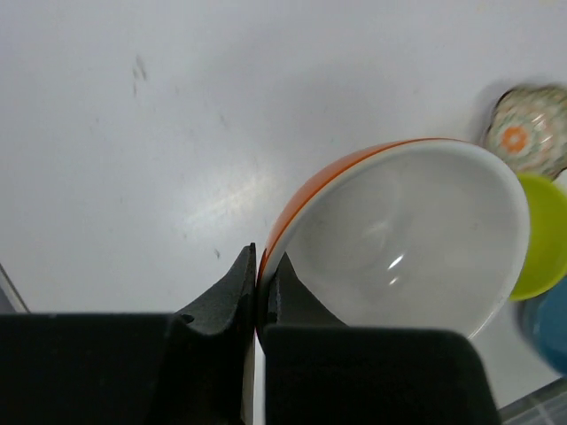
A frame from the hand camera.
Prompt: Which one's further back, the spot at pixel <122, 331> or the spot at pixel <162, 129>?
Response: the spot at pixel <162, 129>

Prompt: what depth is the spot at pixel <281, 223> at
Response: 0.119 m

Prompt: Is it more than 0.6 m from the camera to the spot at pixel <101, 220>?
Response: no

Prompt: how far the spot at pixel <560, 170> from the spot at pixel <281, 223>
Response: 0.347 m

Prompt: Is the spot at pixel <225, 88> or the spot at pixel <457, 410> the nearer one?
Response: the spot at pixel <457, 410>

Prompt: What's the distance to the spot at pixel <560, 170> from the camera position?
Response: 0.332 m

